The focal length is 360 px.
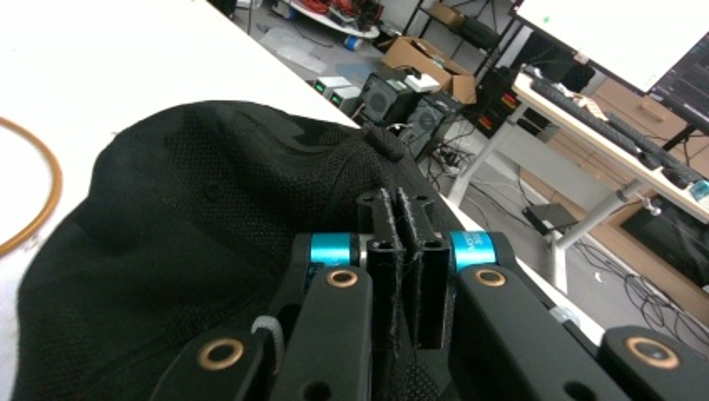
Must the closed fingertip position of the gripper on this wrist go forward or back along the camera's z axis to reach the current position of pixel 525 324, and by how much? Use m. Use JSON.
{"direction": "back", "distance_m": 0.055}

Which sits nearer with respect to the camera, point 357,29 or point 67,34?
point 67,34

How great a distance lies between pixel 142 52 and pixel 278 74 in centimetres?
17.1

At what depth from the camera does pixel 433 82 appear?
1.703 metres

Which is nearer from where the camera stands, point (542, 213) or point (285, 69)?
point (285, 69)

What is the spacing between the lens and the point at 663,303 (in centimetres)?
193.6

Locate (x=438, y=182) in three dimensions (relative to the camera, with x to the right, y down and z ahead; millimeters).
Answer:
(422, -85, 1813)

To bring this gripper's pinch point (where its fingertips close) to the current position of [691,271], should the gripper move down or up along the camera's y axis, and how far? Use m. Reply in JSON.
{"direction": "down", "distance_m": 0.381}

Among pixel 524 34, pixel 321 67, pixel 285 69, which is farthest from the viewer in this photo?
pixel 524 34

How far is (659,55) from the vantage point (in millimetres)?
1261

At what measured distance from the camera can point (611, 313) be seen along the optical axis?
1632mm

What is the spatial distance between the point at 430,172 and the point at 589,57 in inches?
31.75

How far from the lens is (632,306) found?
5.780 feet

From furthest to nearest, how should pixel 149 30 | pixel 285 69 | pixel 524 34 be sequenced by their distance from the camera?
pixel 524 34
pixel 285 69
pixel 149 30

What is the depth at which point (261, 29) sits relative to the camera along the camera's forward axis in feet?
7.436

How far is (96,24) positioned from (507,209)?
6.261 ft

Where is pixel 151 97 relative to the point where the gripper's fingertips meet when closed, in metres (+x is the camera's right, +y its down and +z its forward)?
(-0.205, -0.106, 0.238)

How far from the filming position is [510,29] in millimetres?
2566

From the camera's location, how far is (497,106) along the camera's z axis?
8.249 feet

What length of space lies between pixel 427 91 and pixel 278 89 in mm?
1315

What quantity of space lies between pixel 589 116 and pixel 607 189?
1.569 feet

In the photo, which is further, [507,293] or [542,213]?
[542,213]

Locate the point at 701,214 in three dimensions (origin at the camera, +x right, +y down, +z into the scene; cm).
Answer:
(105.7, 4.5, 110.0)

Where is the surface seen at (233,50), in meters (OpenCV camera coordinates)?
(-0.165, -0.203, 0.493)

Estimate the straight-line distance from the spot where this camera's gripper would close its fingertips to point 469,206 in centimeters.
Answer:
176.1

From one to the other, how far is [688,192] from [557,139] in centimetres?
52.8

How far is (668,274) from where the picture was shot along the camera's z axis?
1.984 metres
